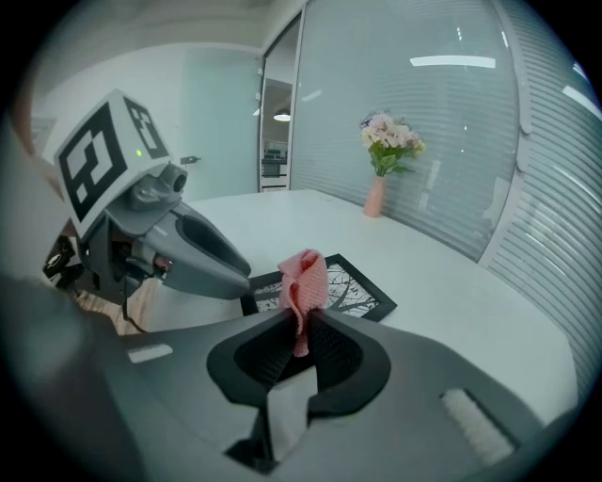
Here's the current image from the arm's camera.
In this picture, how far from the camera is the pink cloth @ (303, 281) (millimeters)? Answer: 114 mm
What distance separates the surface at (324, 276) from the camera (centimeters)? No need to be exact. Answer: 12 cm
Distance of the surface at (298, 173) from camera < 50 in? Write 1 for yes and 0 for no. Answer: 1
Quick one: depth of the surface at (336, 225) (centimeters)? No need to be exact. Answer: 35 cm
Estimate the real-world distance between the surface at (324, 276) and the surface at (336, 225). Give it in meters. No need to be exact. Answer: 0.25 m
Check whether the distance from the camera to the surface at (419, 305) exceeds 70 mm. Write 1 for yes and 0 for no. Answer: 1
